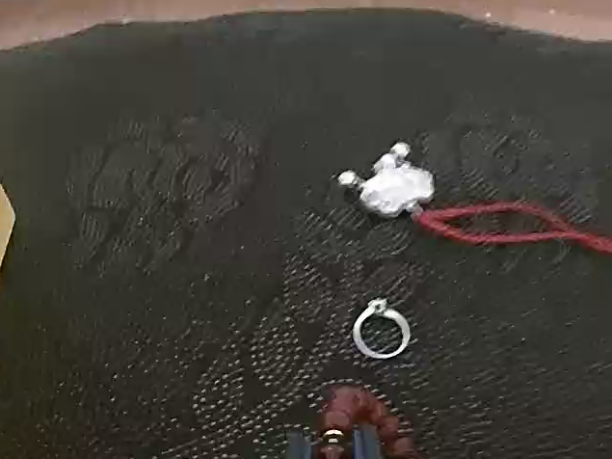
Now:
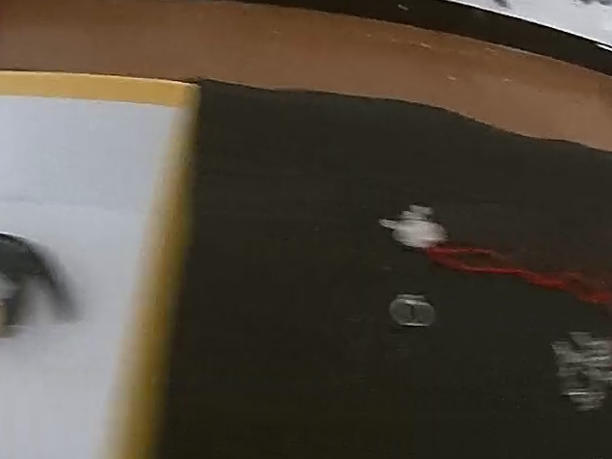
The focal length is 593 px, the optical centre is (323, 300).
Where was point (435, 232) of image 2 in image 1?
[422, 184]
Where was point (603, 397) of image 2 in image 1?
out of view
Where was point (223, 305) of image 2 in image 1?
[55, 352]
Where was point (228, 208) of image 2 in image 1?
[91, 191]
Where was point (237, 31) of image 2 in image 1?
out of view
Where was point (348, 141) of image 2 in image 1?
[293, 66]
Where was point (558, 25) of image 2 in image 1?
out of view
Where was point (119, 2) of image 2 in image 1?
out of view
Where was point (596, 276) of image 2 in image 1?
out of view
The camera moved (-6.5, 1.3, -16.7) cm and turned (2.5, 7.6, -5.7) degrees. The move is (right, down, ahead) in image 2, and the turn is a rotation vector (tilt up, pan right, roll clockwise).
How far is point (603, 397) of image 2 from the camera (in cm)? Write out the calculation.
Match in image 1: out of view, so can't triangulate
Depth by eye ≈ 36.8 cm
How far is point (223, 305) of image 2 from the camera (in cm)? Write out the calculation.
Match in image 1: (55, 352)
Lens distortion: too large to triangulate
Depth by eye ≈ 35.1 cm
